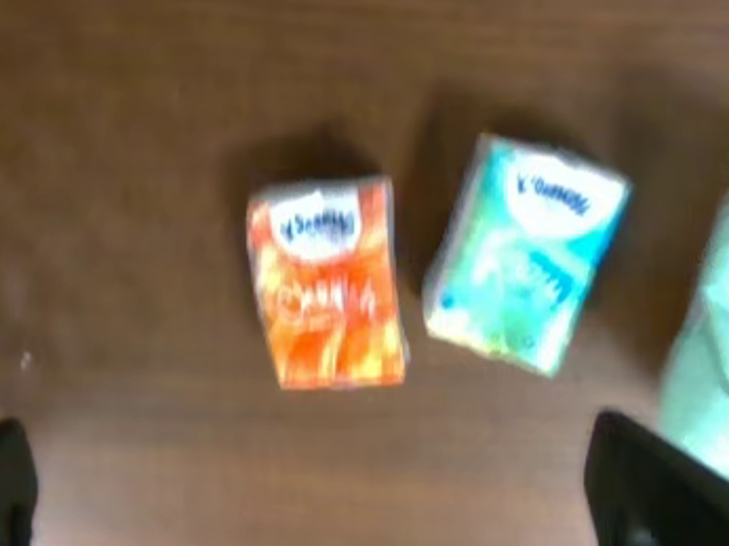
Depth-wise, along the approach, the orange pack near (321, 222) lies in front of the fingers by 15.2 centimetres.
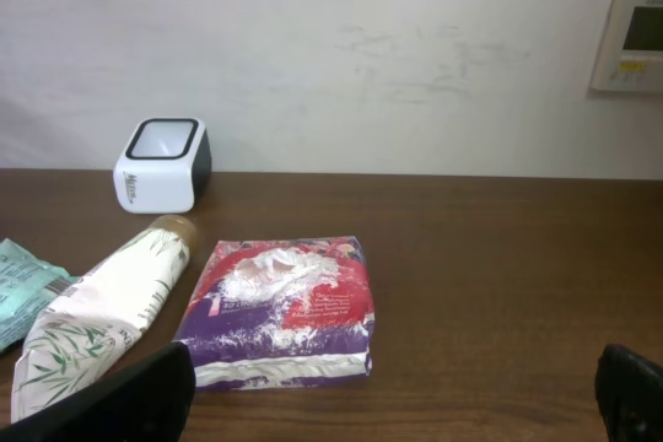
Depth-wise, along the approach, the teal pouch lies in front of the fingers by 19.2 centimetres.
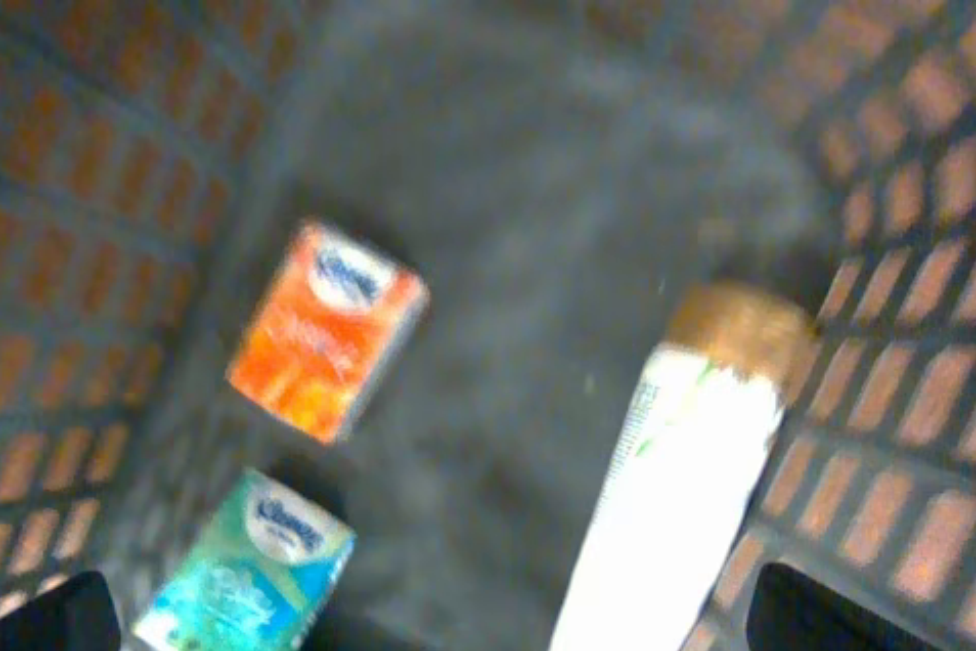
Depth-wise, along the approach, the orange pack lies in front of the fingers by 17.4 centimetres.
